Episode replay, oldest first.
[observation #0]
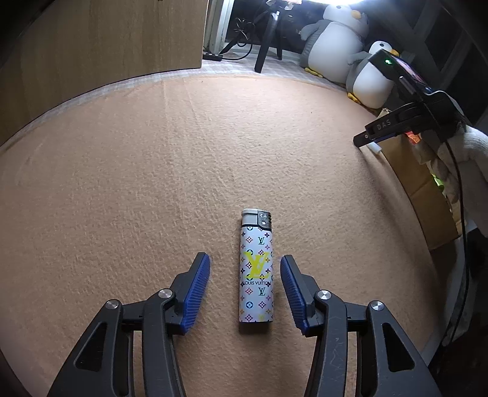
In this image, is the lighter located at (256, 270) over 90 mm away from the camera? Yes
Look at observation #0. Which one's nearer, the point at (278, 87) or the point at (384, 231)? The point at (384, 231)
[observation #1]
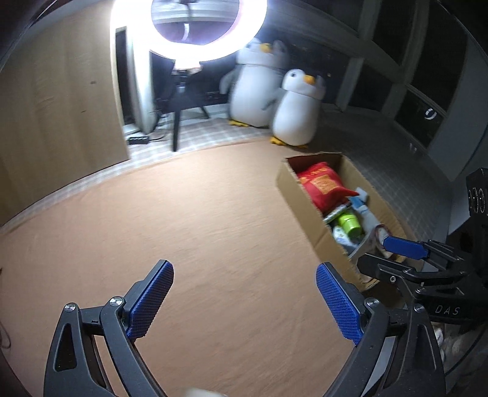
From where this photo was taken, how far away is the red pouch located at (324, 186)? Approx. 287 mm
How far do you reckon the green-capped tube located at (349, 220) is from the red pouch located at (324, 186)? Approx. 70 mm
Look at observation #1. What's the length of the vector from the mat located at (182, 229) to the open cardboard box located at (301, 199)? Approx. 197 mm
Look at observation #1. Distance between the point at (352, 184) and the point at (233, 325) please Approx. 361 mm
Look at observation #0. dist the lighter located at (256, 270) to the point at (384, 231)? Approx. 169 mm
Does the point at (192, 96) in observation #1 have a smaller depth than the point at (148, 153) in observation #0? No
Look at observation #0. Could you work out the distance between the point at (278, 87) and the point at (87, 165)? Approx. 313 mm
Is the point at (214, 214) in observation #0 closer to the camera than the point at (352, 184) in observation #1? Yes
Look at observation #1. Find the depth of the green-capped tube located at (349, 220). Approx. 266 mm
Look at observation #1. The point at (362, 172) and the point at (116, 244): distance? Approx. 614 mm
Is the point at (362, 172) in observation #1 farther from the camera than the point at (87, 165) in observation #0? Yes
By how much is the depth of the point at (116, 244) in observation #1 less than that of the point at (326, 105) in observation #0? 42 mm
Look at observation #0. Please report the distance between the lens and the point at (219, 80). Approx. 253 mm
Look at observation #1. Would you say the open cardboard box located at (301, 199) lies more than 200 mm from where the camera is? Yes
